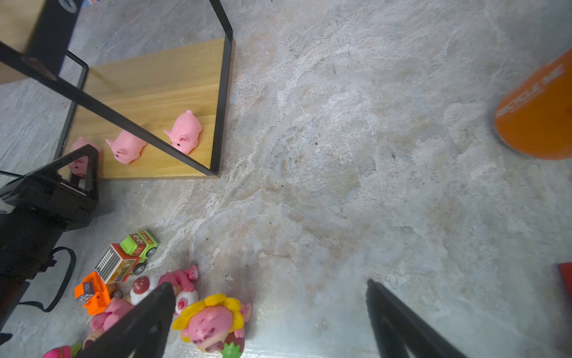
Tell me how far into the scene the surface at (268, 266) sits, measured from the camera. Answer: 20.6 cm
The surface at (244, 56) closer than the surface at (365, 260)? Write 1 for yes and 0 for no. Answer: 0
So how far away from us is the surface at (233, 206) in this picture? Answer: 23.3 cm
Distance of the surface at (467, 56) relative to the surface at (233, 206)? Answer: 29.0 cm
